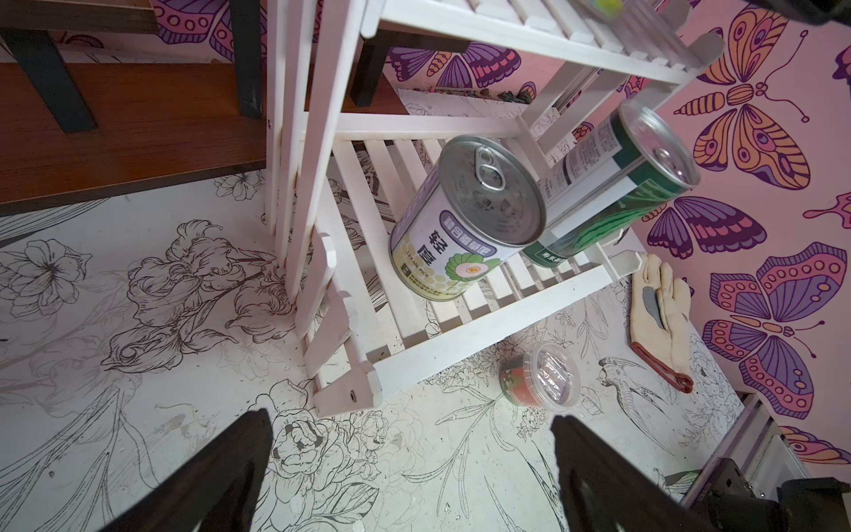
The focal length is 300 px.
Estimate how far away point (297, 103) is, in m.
0.162
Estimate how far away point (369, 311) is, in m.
0.200
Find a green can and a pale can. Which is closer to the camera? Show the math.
Green can: at (630, 167), depth: about 19.8 cm
Pale can: at (477, 211), depth: about 16.3 cm
Depths: 16.3 < 19.8
Closer to the camera: pale can
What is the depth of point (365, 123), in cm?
26.1
